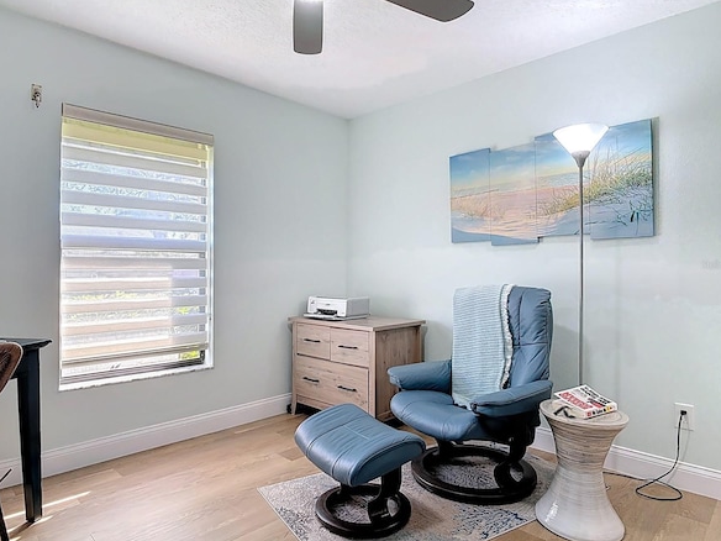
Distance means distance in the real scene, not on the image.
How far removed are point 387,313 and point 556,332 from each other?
1.34 meters

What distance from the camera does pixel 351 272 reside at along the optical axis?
418cm

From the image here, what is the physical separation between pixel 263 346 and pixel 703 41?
3.15m

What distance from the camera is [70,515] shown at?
2172 mm

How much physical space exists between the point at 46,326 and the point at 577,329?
2.93 m

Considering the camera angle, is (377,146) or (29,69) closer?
(29,69)

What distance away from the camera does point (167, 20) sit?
8.32ft

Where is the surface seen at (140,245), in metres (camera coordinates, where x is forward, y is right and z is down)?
(2.95, -1.33, -0.15)

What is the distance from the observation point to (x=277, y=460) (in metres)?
2.83

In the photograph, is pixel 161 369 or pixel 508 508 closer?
pixel 508 508

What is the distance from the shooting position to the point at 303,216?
386cm

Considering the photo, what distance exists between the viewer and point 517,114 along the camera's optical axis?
3118 mm

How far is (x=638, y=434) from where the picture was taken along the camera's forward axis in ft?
8.63

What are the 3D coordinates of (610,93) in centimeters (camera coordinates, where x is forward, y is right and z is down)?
(273, 138, -98)

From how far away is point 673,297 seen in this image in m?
2.52

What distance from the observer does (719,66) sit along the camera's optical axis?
7.82ft

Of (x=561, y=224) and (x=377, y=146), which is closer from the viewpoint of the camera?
(x=561, y=224)

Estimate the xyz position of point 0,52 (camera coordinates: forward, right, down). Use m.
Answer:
(2.42, -1.80, -1.09)

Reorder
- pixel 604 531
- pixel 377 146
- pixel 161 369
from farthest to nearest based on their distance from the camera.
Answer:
pixel 377 146, pixel 161 369, pixel 604 531

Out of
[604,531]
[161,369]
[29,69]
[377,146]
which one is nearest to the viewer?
[604,531]

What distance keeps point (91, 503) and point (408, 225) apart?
261 centimetres

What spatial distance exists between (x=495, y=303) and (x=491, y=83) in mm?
1509

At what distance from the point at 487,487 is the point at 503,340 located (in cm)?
75
